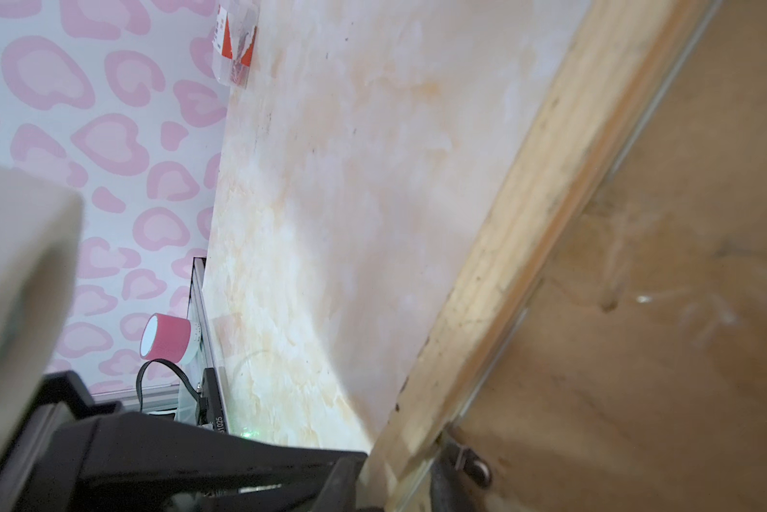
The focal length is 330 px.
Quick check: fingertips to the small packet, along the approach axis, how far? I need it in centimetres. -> roughly 30.0 centimetres
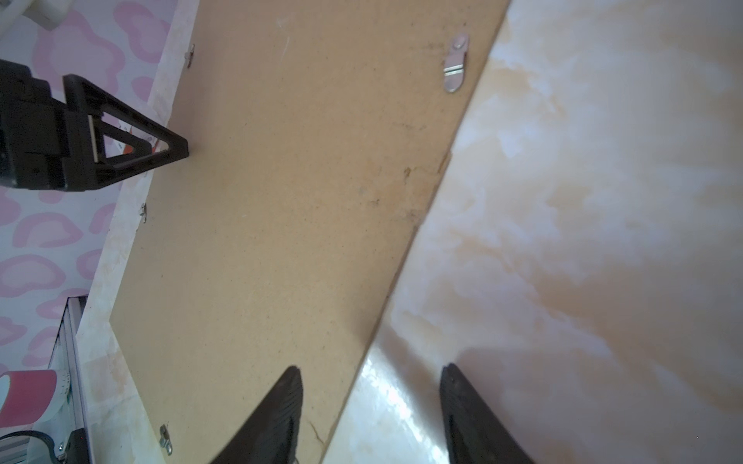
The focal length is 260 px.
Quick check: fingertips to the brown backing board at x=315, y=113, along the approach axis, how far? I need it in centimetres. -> roughly 10.3 centimetres
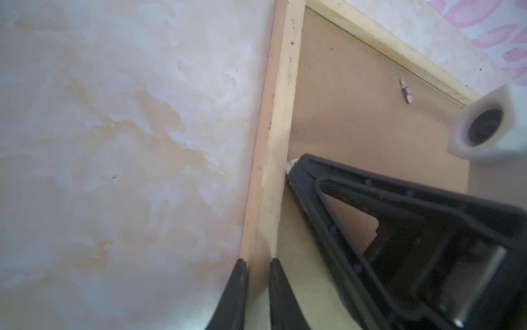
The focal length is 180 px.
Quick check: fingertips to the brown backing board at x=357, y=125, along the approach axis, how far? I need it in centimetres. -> roughly 8.9 centimetres
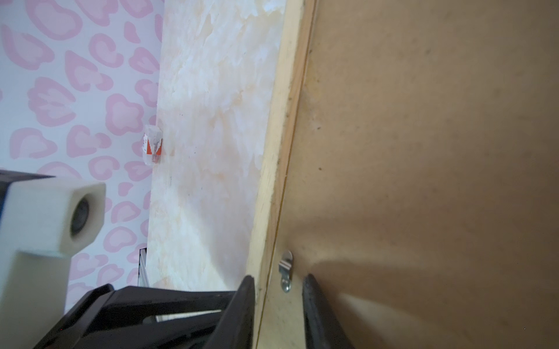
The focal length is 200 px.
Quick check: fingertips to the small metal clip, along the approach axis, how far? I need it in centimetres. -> roughly 1.9 centimetres
